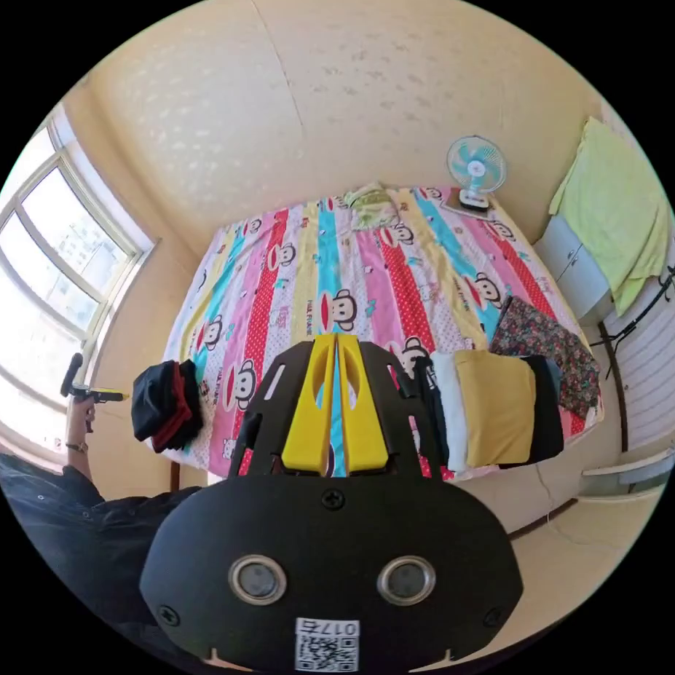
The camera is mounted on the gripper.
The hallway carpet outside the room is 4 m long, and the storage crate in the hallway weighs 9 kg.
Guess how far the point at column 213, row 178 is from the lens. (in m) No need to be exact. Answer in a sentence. The z-distance from the camera to the point at column 213, row 178 is 1.05 meters.
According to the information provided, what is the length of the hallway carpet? 4 m
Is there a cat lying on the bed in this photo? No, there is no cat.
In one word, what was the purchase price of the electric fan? Unknown
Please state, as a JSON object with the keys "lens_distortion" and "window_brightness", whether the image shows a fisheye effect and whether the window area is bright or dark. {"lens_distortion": "fisheye", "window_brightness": "bright"}
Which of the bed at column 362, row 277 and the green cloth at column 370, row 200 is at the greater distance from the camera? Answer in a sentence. Between the bed at column 362, row 277 and the green cloth at column 370, row 200, the greater distance from the camera belongs to the green cloth.
